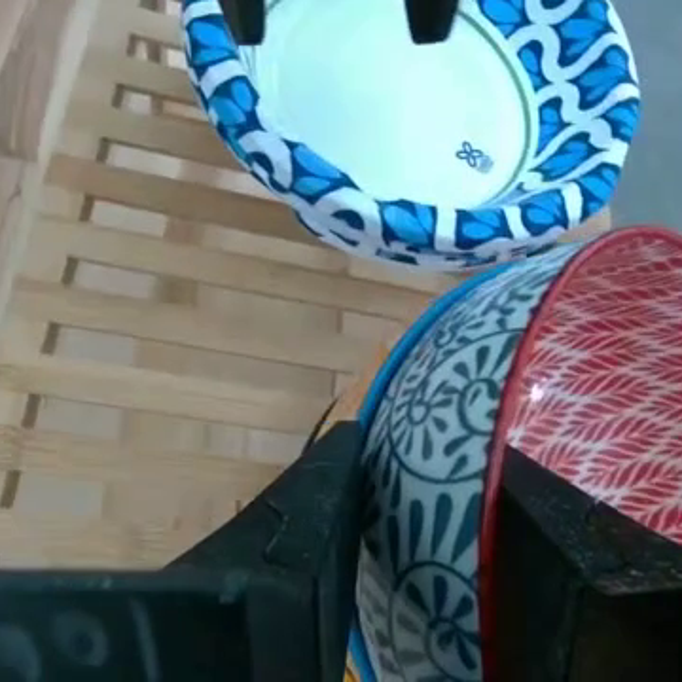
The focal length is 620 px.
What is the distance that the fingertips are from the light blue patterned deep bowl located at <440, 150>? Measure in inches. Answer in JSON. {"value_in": 7.7}
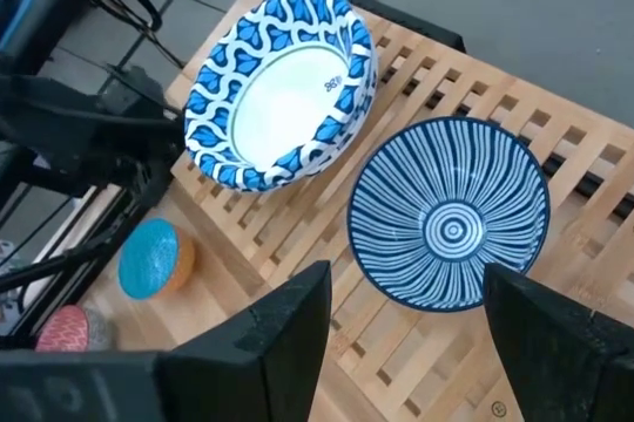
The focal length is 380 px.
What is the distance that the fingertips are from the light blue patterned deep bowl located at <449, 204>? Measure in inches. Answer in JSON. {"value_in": 6.8}
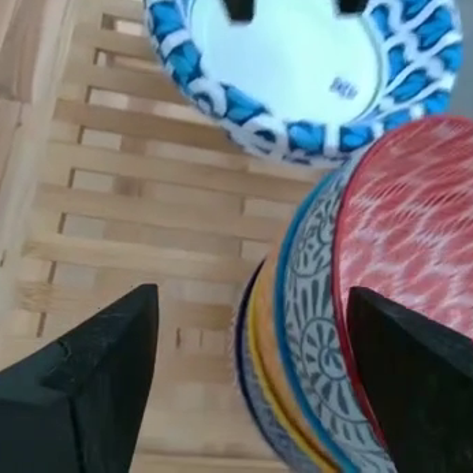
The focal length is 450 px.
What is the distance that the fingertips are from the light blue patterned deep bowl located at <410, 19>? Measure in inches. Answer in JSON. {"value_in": 9.9}
